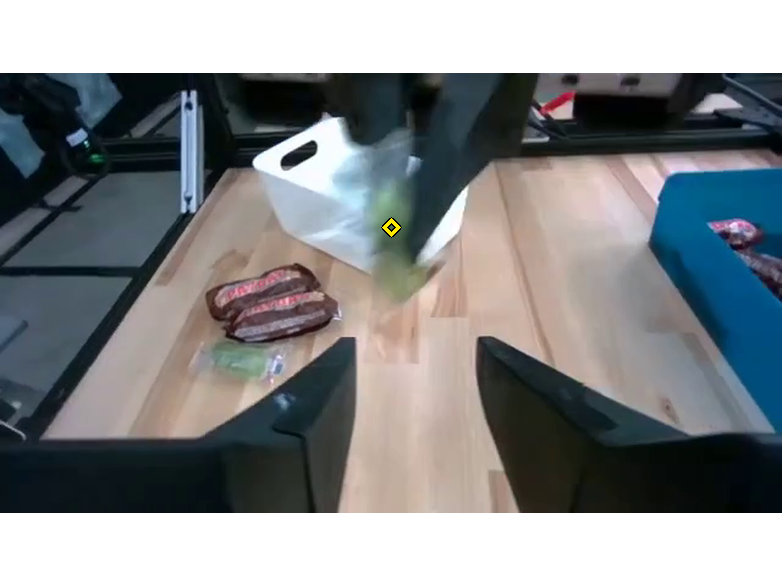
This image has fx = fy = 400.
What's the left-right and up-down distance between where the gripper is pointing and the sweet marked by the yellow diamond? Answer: Adjust 1 centimeter to the left and 3 centimeters up.
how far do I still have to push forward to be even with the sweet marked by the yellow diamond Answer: 2 centimeters along the approach axis.
